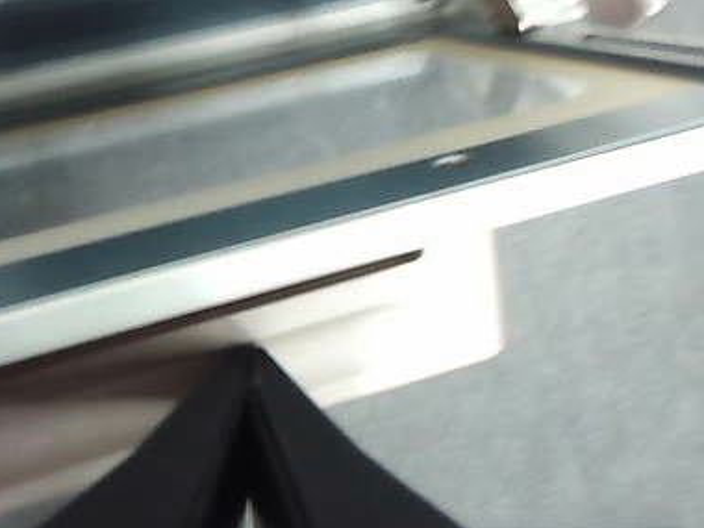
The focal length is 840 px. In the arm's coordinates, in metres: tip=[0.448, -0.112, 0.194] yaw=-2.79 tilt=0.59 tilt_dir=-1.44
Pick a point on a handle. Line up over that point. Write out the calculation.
Handle: at (104, 430)
Spot straight below the gripper: (176, 396)
Error right in the image: about -0.022 m
Error up in the image: about -0.004 m
Image right, in the arm's axes = (cos(yaw), sin(yaw)) = (cos(-2.79), sin(-2.79)) = (-0.939, -0.344)
Image up, in the arm's axes = (-sin(yaw), cos(yaw)) = (0.344, -0.939)
Move = error right * image right + error up * image up = -0.022 * (-0.939, -0.344) + (-0.004) * (0.344, -0.939) = (0.019, 0.011) m
New position = tip + move = (0.448, -0.112) + (0.019, 0.011) = (0.467, -0.101) m
Length of the move = sqrt(0.019^2 + 0.011^2) = 0.022 m
Lined up already (within 0.02 m)? 0.022 >= 0.02, so no
